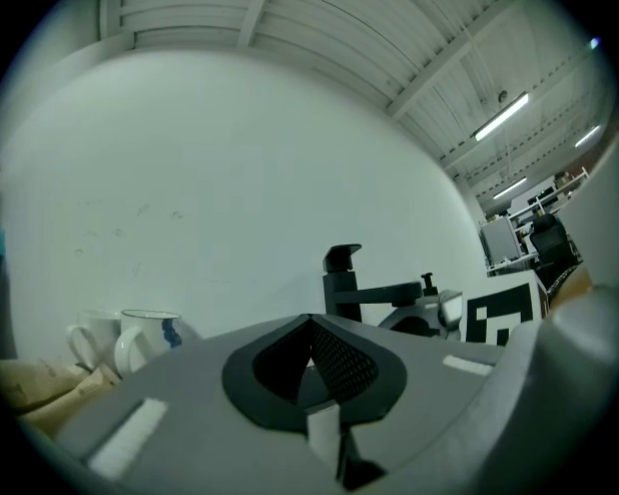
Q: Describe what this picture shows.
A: A fisheye view past a grey gripper with black fingertips shows a plain pale wall, white mugs on the left, a black device and a marked box on the right, and a metal ceiling with strip lights above.
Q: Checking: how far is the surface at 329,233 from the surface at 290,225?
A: Approximately 0.090 m.
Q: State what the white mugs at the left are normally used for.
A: Holding drinks
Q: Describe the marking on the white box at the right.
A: It has a black square marker with a white pattern inside, like a fiducial tag.
